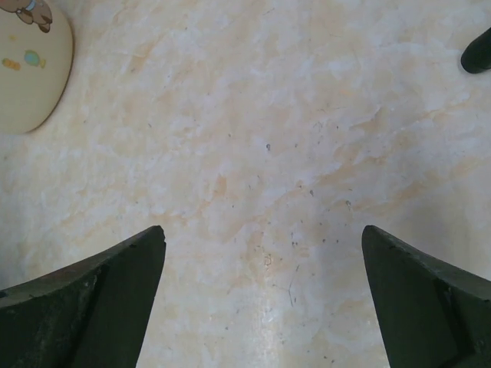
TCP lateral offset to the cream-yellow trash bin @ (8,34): 30 centimeters left
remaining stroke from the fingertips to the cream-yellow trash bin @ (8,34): 30 centimeters
